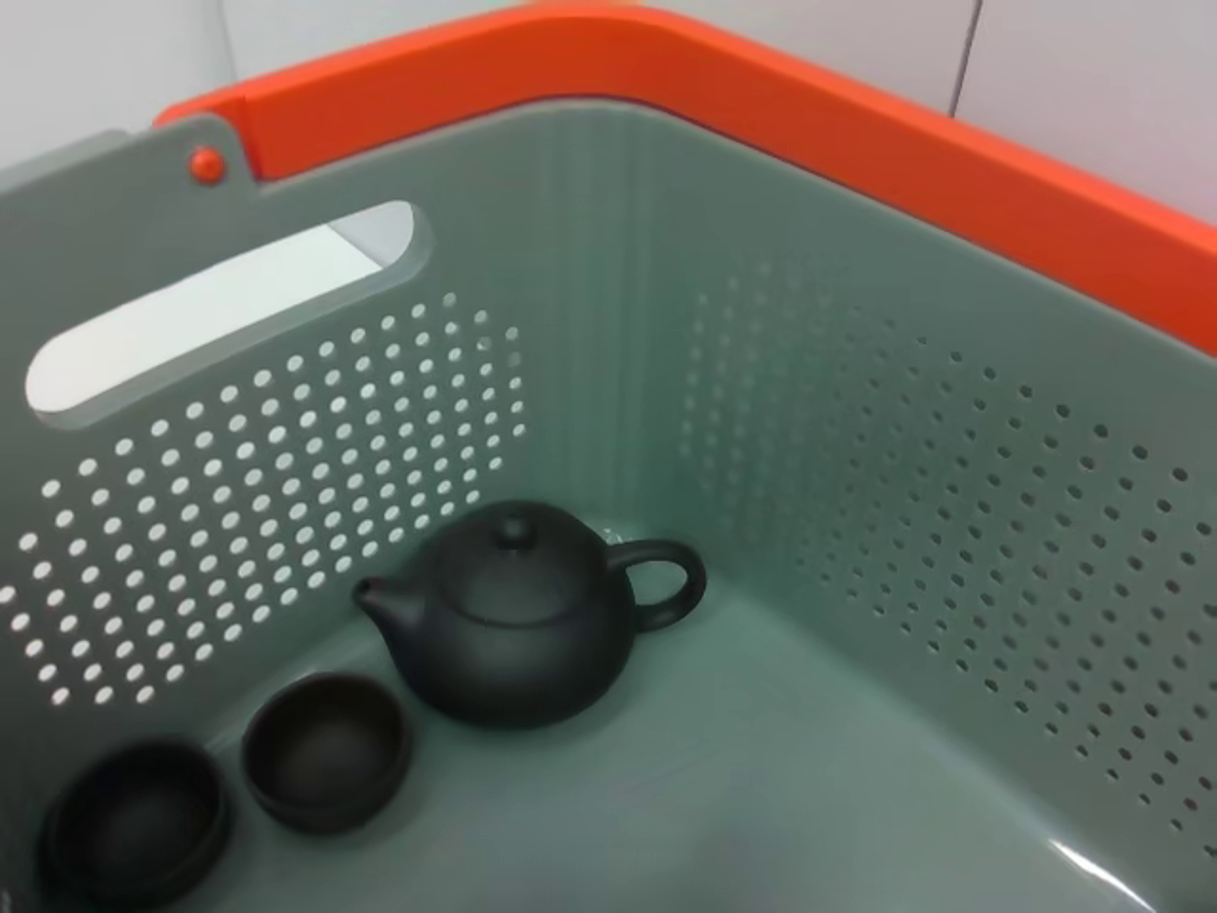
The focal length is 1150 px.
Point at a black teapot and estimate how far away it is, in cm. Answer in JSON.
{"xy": [508, 622], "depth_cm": 36.5}
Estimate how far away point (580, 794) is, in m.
0.370
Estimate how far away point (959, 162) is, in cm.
28.4
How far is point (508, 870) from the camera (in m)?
0.350
